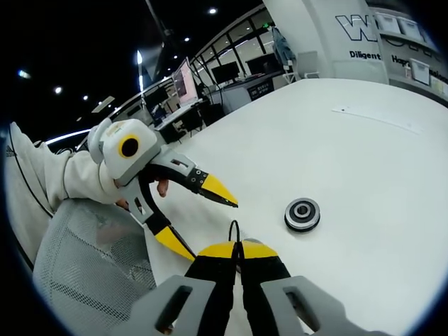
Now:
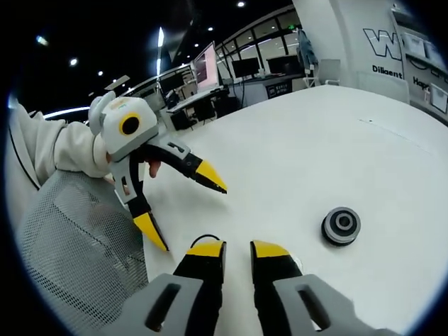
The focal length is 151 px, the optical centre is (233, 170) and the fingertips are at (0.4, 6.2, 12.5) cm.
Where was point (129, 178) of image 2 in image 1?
[142, 198]
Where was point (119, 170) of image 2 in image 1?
[130, 192]
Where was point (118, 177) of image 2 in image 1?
[131, 199]
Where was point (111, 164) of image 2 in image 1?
[121, 189]
